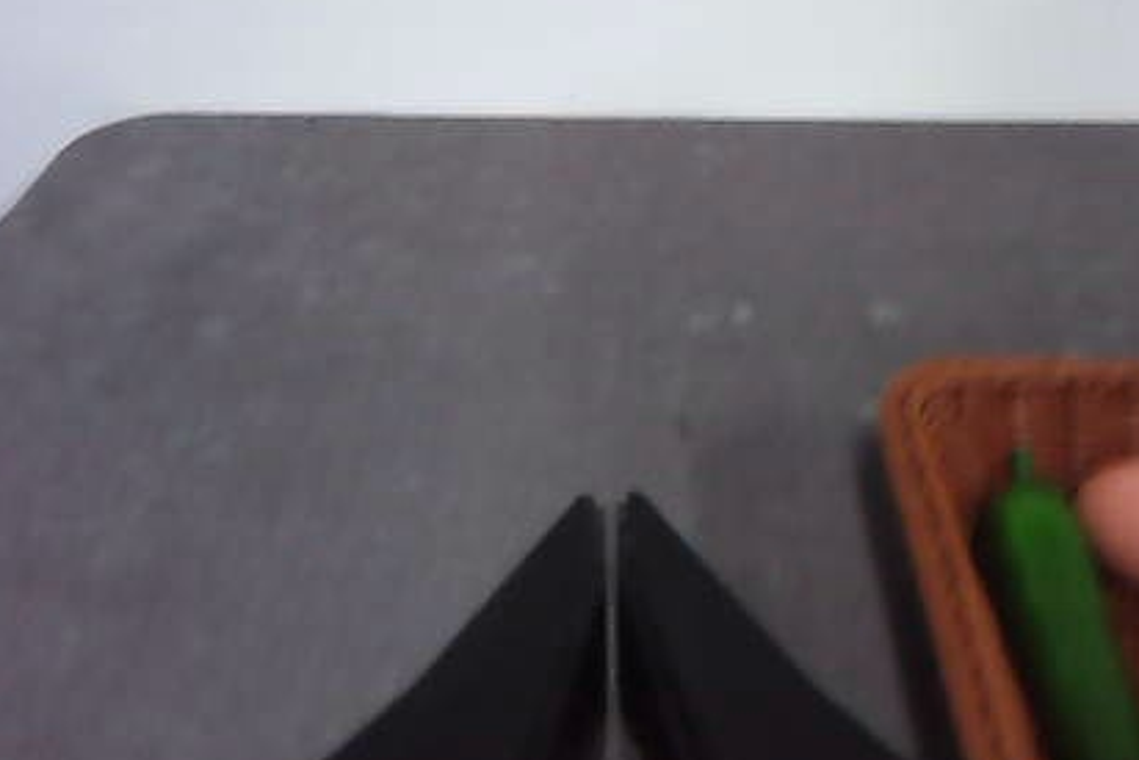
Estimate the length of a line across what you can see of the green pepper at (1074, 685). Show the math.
Real span ≈ 3.1 cm
Opposite edges: (1031, 704), (1128, 663)
Span in pixels = √((1128 - 1031)² + (704 - 663)²) = 105 px
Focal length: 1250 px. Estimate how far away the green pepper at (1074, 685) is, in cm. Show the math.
Distance = focal length × real span / span in pixels = 1250 × 3.1 / 105 = 36.9 cm
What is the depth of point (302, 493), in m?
0.496
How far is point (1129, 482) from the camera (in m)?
0.427
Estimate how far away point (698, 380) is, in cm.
56.0
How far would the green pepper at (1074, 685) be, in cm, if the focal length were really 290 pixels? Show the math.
Distance = focal length × real span / span in pixels = 290 × 3.1 / 105 = 8.6 cm
